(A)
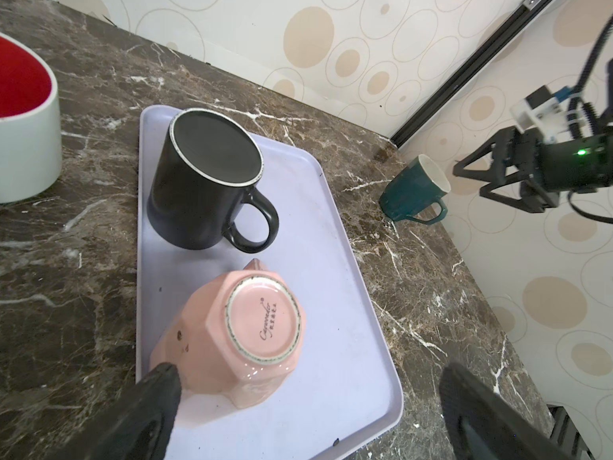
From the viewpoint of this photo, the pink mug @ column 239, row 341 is 13.6 centimetres away.
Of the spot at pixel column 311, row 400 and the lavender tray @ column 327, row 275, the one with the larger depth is the lavender tray @ column 327, row 275.
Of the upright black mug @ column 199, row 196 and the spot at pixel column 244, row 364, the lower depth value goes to the spot at pixel column 244, row 364.
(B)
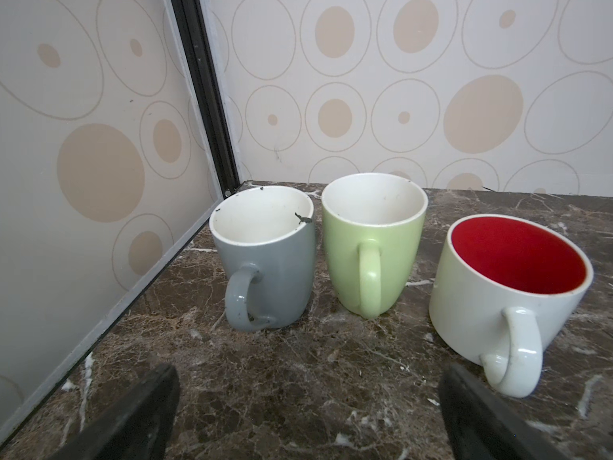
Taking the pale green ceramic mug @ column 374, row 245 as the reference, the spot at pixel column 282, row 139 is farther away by 30.5 centimetres.
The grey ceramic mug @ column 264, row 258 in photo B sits 18.0 centimetres from the camera.
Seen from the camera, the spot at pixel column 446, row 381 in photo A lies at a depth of 9.2 centimetres.
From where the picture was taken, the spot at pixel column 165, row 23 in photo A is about 41.9 centimetres away.
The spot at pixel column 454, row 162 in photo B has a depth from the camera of 43.9 centimetres.
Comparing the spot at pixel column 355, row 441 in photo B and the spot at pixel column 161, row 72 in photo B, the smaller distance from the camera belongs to the spot at pixel column 355, row 441 in photo B.
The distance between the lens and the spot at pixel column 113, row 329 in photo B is 25.6 centimetres.
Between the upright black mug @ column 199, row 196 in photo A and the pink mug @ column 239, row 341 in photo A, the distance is 11.7 centimetres.
